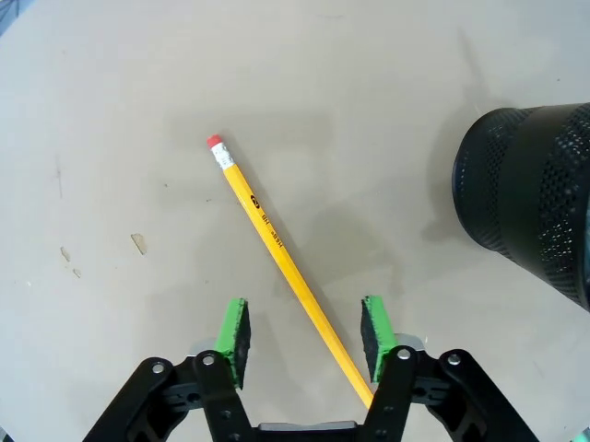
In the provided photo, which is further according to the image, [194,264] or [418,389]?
[194,264]

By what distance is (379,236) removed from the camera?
16.6 centimetres

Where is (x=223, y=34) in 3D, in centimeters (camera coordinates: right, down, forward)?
(-3.5, -9.5, 14.5)

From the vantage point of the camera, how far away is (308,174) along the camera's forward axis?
16.0cm

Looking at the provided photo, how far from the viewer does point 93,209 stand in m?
0.167

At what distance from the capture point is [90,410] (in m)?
0.205

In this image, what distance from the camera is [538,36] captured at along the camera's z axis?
0.445 feet

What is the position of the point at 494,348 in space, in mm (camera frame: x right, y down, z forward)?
(131, 81, 181)

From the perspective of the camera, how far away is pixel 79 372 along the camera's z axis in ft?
0.641

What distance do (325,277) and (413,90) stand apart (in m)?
0.105

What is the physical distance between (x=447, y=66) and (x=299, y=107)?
0.262 feet

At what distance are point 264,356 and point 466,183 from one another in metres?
0.144

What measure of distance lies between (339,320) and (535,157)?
0.128 m

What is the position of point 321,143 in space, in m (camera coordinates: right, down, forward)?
(0.013, -0.039, 0.156)

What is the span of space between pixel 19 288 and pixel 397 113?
27.1 centimetres

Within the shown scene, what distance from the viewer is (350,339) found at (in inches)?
7.09

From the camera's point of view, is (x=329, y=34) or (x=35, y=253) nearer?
(x=329, y=34)

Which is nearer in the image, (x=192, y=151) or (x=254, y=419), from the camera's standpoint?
(x=192, y=151)

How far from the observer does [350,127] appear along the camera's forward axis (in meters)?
0.154

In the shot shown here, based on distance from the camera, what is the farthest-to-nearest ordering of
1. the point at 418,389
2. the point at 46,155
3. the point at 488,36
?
the point at 46,155 > the point at 488,36 > the point at 418,389

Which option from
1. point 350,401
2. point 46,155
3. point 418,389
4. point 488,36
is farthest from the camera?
point 350,401

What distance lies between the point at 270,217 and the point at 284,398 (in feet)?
0.379

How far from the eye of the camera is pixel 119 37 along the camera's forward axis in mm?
144
